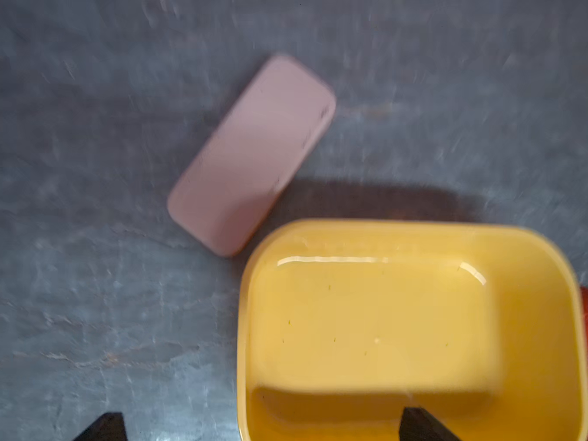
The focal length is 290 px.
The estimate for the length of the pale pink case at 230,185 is 0.158 m.
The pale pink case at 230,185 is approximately 0.068 m in width.
